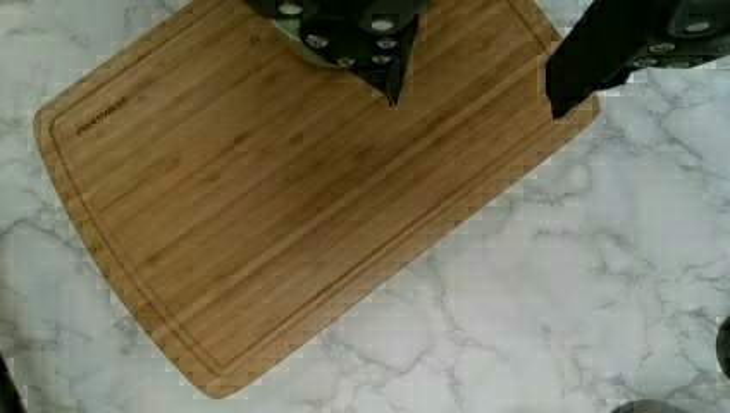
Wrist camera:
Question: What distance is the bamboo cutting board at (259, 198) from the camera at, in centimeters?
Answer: Approx. 43.7 cm

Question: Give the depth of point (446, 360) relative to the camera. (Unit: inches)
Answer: Approx. 16.9 in

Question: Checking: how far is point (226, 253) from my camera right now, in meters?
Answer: Approx. 0.431 m

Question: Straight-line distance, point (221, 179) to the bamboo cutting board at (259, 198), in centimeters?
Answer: Approx. 3.6 cm

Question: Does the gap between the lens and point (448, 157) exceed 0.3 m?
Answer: Yes

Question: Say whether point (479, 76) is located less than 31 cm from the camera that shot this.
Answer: No

